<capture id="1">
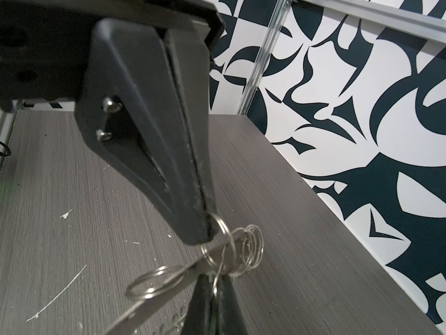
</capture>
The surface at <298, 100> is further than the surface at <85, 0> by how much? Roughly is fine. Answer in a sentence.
The surface at <298, 100> is 63 cm farther back.

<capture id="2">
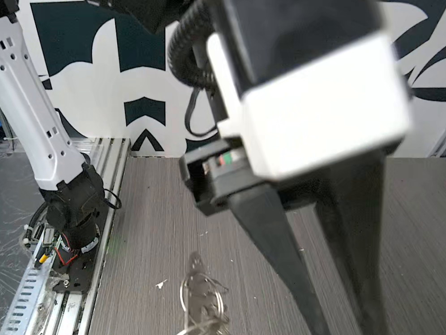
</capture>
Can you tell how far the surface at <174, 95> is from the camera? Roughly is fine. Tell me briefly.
About 69 cm from the camera.

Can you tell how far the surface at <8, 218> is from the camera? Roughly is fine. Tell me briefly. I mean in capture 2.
Around 50 cm.

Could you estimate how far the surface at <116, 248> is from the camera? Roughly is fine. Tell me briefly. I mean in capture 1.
33 cm.

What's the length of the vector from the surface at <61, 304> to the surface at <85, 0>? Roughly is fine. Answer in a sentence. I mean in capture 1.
My estimate is 34 cm.

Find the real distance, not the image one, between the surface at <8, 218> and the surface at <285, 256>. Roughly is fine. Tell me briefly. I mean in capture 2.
About 58 cm apart.

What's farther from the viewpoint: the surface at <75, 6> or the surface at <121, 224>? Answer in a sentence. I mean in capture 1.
That would be the surface at <121, 224>.

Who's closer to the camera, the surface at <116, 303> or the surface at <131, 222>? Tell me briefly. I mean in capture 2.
The surface at <116, 303>.

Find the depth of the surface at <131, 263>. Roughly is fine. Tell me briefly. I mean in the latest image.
Maybe 48 cm.

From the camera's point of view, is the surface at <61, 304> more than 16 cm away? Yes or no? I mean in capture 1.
yes

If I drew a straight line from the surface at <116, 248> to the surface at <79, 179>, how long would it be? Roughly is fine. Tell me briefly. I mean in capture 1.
Close to 16 cm.

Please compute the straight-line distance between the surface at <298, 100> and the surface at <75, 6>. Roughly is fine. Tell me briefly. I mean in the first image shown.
Approximately 71 cm.

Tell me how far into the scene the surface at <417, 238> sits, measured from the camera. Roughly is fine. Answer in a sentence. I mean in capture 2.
It's 60 cm away.

